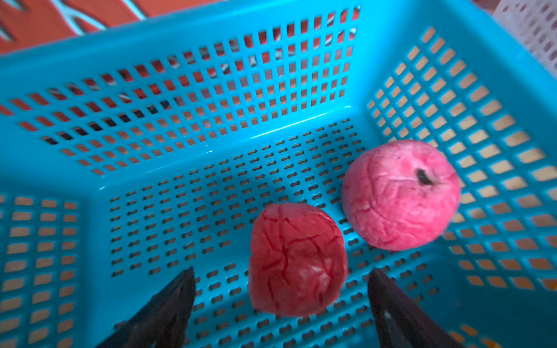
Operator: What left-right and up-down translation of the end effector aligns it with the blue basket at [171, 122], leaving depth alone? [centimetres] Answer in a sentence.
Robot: The in-plane displacement between the gripper axis and the blue basket amounts to 9.3 cm to the left and 4.6 cm up.
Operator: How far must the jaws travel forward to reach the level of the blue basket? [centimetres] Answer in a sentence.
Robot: In the pointing direction, the distance still to close between the jaws and the blue basket is 10.1 cm.
